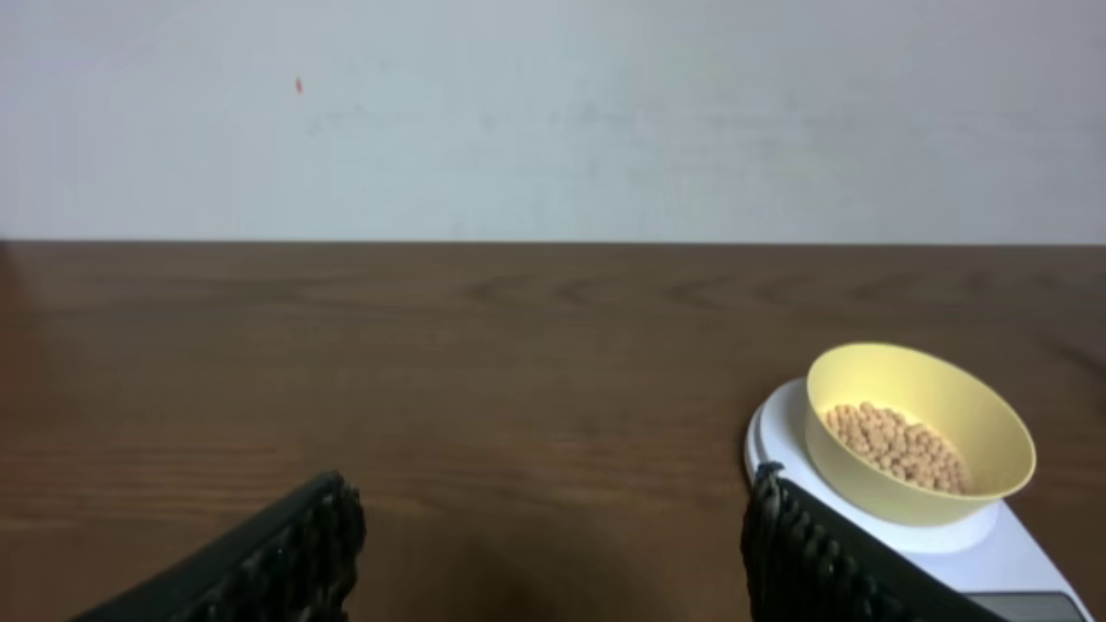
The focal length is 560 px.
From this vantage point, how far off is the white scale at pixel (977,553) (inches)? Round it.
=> 12 inches
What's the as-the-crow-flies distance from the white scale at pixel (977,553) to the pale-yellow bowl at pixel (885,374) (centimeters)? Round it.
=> 11 centimeters
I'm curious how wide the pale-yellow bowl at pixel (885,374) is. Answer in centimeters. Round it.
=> 12 centimeters
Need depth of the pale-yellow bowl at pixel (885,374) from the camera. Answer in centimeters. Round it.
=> 37 centimeters
